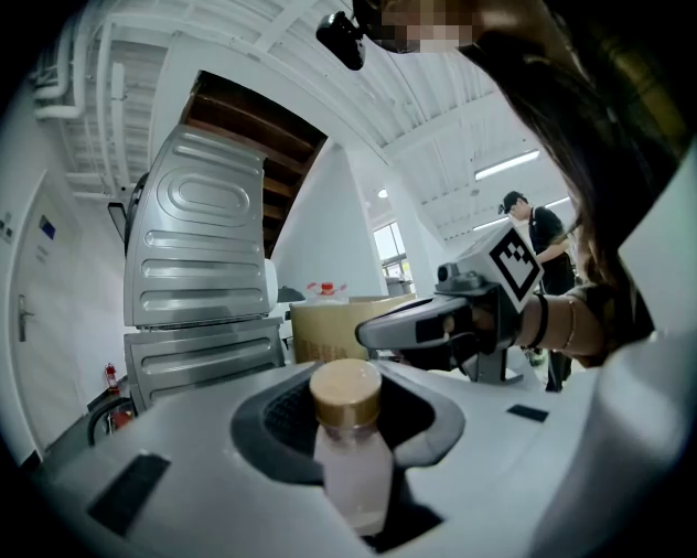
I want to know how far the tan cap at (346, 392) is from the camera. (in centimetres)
~6.9 cm

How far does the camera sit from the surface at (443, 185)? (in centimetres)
~257.5 cm

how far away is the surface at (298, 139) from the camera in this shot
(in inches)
~48.0 in

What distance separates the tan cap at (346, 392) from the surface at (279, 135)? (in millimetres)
~1785 mm

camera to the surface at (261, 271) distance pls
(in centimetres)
~58.5 cm

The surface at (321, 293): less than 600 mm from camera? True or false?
false

